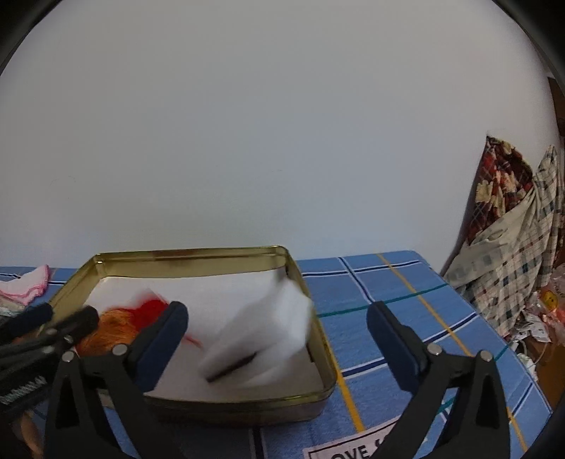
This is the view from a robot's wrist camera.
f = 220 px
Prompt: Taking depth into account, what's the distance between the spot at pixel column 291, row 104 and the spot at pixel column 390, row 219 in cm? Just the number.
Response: 25.3

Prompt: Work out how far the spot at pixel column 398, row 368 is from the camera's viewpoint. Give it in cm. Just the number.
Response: 6.5

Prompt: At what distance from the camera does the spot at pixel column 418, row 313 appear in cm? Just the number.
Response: 22.4

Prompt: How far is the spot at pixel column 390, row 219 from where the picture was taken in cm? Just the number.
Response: 34.5

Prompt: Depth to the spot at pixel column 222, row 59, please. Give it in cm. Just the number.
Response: 19.9

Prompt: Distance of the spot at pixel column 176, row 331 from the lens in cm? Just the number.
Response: 8.8

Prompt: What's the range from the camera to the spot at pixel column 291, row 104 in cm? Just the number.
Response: 24.3

